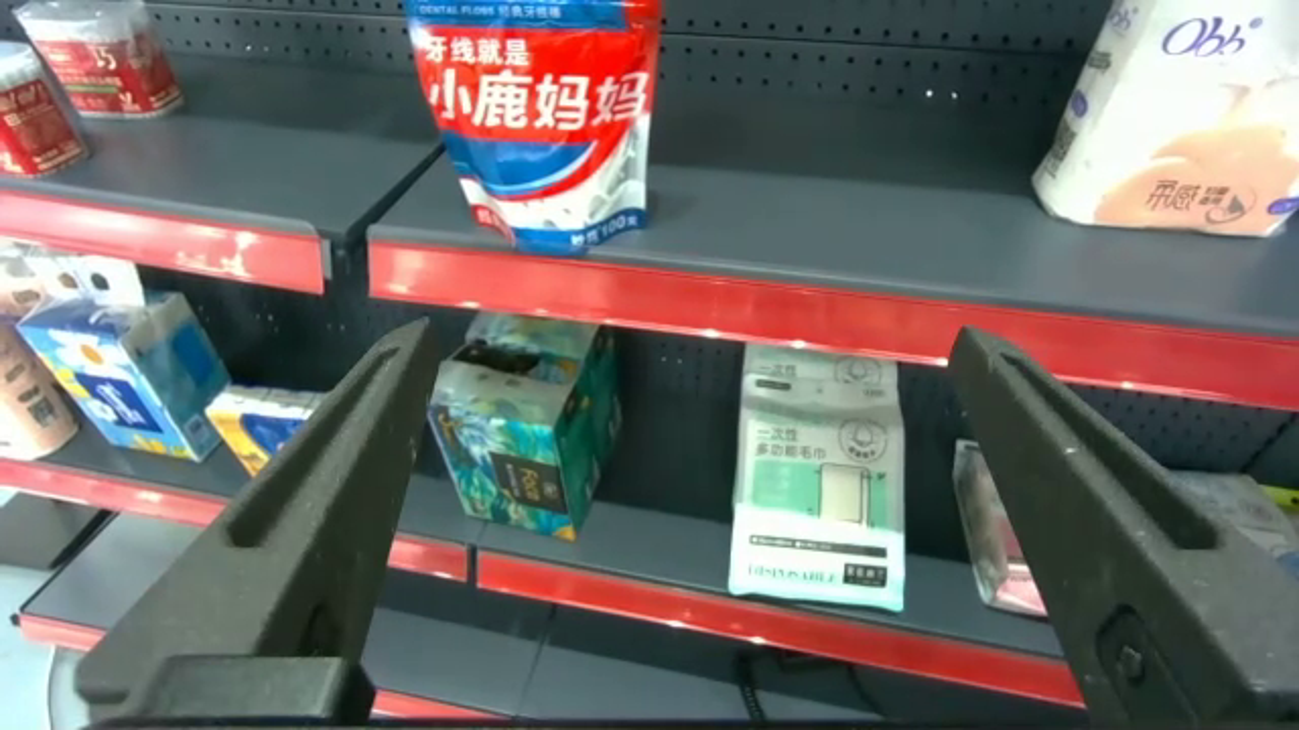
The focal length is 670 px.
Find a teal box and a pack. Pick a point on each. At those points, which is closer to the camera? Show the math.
Teal box: pixel (128, 355), depth ~ 81.5 cm
Pack: pixel (538, 67), depth ~ 38.1 cm
Compare the depths: 38.1 < 81.5
Closer to the camera: pack
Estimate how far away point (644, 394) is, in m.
0.918
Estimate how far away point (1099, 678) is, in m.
0.085
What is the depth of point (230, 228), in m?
0.505
